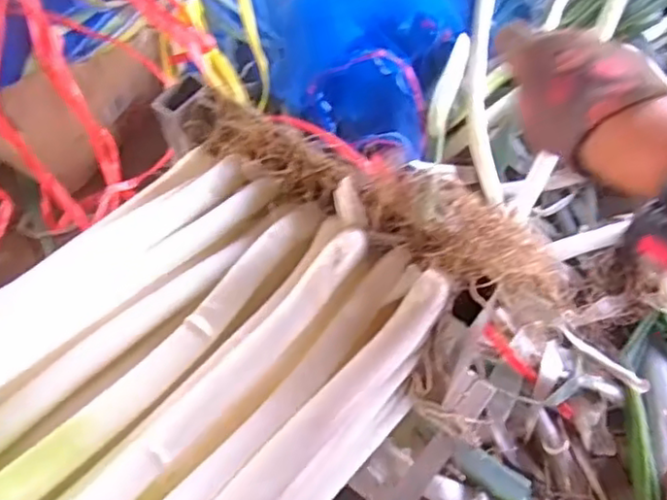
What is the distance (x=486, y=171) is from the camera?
0.80m

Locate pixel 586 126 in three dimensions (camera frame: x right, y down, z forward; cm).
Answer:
(13.9, -6.7, 34.5)

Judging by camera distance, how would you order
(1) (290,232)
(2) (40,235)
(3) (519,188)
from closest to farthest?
(1) (290,232)
(3) (519,188)
(2) (40,235)

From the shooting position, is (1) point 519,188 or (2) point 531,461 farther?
(1) point 519,188

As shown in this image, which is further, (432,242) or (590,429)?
(590,429)

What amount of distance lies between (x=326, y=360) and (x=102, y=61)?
0.57 metres

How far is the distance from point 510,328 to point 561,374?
0.07 metres

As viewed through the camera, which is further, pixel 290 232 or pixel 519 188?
pixel 519 188

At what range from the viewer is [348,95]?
83.8 centimetres

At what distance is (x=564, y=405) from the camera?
0.69m

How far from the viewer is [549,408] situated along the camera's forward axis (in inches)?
27.30

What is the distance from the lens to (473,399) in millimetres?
544

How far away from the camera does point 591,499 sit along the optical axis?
660mm

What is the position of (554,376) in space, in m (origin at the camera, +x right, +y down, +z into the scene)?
(0.243, 0.138, 0.703)

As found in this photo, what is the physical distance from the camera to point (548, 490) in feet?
2.20

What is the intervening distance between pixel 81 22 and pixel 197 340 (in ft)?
1.45

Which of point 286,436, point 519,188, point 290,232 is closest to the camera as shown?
point 286,436

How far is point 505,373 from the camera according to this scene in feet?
2.33

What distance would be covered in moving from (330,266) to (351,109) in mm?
477

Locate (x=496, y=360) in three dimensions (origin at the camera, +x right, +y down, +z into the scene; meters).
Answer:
(0.181, 0.122, 0.712)

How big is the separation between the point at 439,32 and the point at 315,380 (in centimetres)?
62.6

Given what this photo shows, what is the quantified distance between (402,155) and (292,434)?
0.49m

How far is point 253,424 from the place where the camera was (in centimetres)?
37.9
